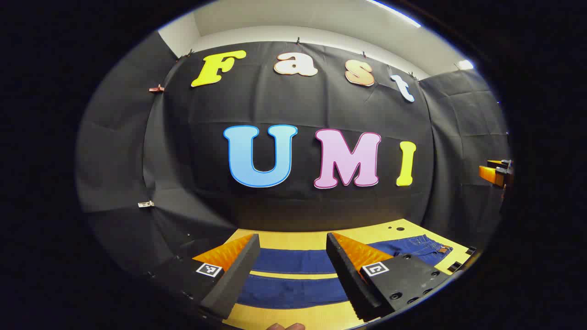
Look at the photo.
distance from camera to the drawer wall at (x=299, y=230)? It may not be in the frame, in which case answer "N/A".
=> N/A
What's the camera's distance to the yellow table at (x=293, y=239)? It may not be in the frame, in which case answer "N/A".
=> 71.2 cm
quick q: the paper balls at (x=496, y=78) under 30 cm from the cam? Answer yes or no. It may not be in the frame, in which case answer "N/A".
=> N/A
